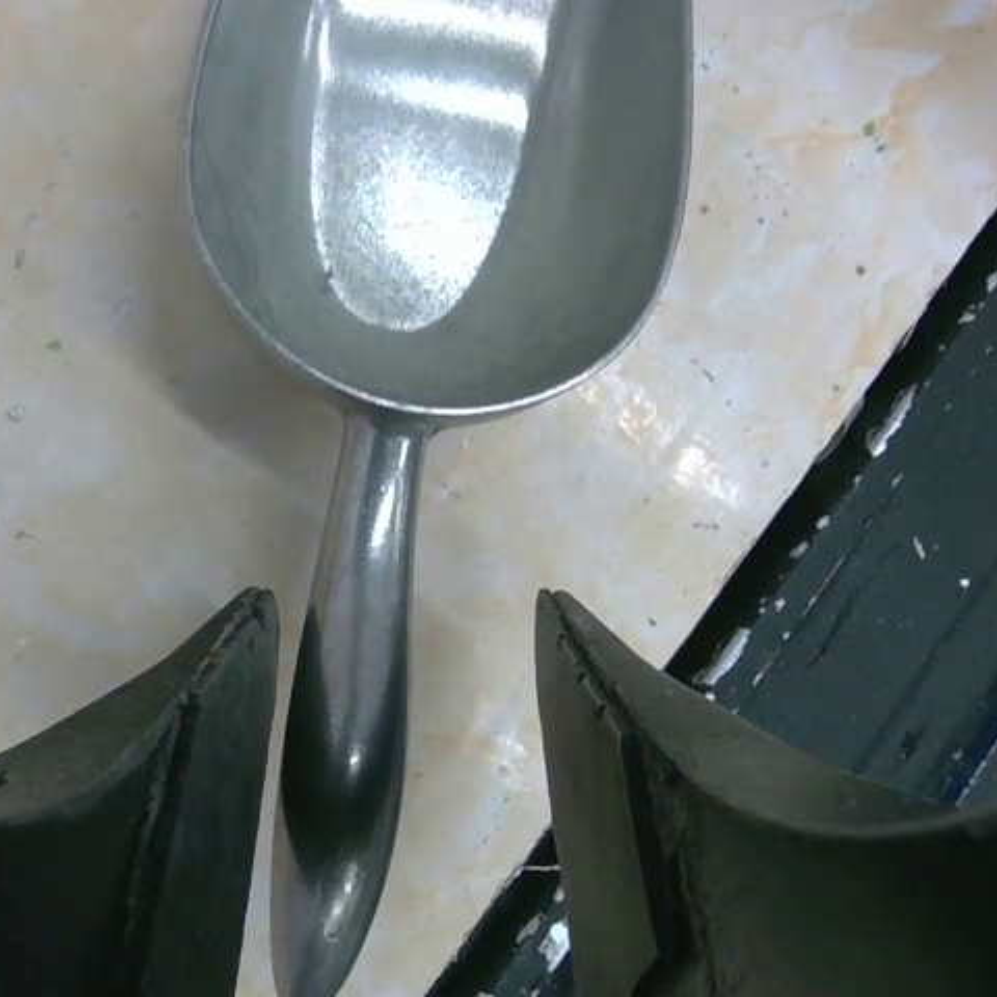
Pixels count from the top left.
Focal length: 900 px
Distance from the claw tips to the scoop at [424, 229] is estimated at 7.5 cm.
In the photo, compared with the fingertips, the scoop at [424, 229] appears higher.
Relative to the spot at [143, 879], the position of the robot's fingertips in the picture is higher.
